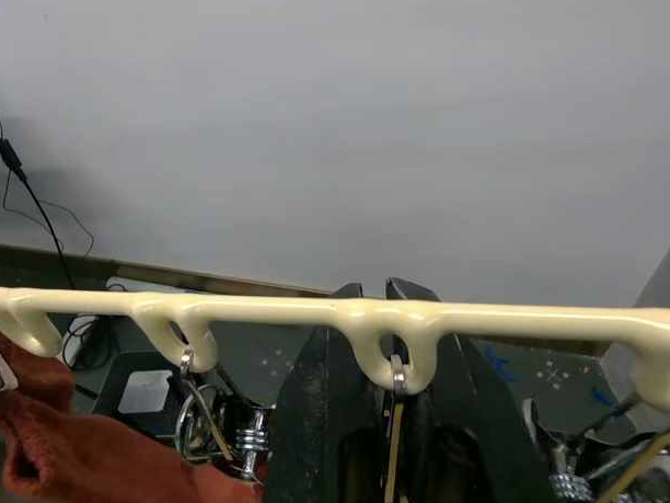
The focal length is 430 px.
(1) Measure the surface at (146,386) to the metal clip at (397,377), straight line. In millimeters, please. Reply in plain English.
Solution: Looks like 1025 mm.
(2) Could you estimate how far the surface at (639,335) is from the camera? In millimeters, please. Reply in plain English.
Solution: Close to 60 mm.
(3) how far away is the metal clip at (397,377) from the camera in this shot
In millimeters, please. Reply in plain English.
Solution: Maybe 67 mm.
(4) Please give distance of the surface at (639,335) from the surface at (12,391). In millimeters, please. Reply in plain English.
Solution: I get 175 mm.
